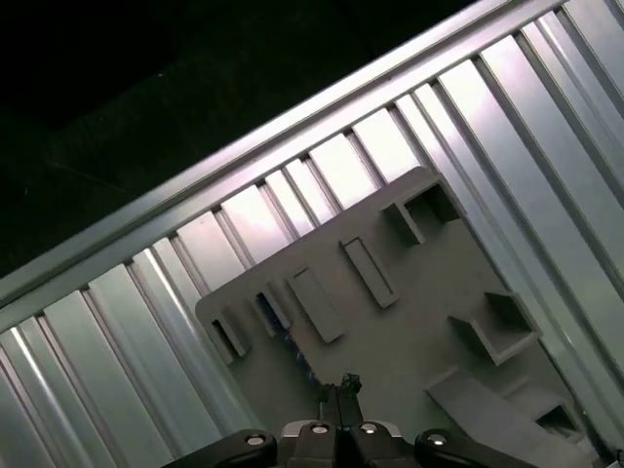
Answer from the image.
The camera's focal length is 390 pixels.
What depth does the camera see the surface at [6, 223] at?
107.2 centimetres
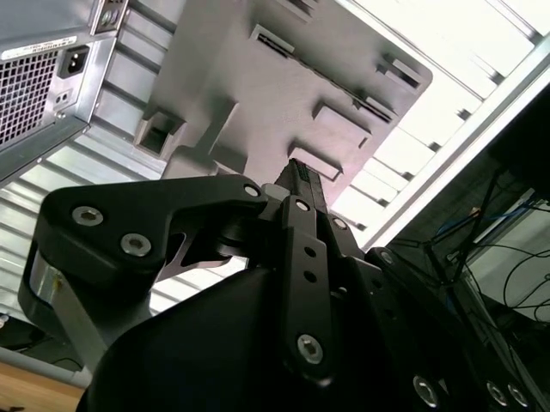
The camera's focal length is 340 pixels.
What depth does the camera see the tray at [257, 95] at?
31.9 centimetres
